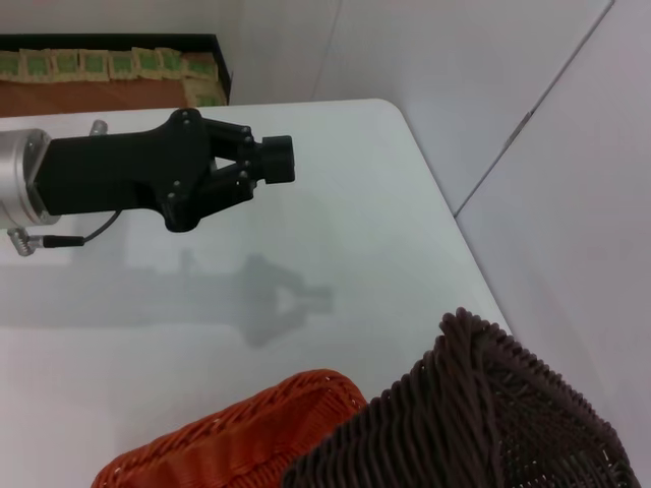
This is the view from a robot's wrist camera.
Prompt: depth of the point at (393, 70)
Measure in centimeters. Reply in plain English.
Response: Maybe 76.8 cm.

Prompt: depth from camera for the point at (1, 356)
Measure in centimeters. Reply in plain English.
Response: Roughly 48.6 cm.

Prompt: Please give distance of the point at (1, 356) from the point at (286, 422). Measure in centimeters. Reply in plain English.
Response: Looks like 23.1 cm.

